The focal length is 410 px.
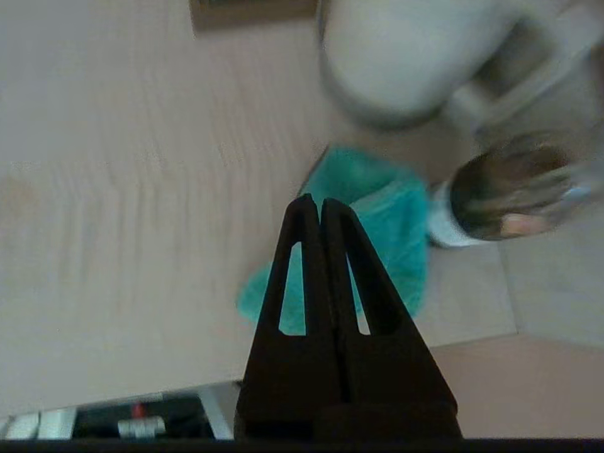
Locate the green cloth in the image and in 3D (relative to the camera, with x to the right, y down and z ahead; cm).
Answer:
[383, 213], at (6.3, -1.0, 31.8)

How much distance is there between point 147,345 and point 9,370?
5.05 inches

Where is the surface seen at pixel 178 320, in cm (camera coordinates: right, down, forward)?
(-11.6, 8.8, 37.8)

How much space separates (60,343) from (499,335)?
1.346 feet

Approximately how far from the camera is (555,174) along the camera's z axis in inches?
8.63

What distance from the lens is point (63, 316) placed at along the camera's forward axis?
1.223 feet

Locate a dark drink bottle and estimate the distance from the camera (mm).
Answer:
(508, 194), 246 mm

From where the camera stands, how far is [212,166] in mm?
399

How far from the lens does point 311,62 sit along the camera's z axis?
1.362 feet

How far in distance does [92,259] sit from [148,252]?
0.053 metres

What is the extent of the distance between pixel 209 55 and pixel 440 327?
1.150 feet

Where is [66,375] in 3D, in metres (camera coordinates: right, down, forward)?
(-0.218, 0.137, 0.366)

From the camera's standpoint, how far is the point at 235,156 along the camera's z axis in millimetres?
401

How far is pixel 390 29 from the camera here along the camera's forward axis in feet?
0.868

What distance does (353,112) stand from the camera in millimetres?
394

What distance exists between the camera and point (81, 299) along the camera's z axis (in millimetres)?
376

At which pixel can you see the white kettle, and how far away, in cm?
(389, 57), 28.6 cm
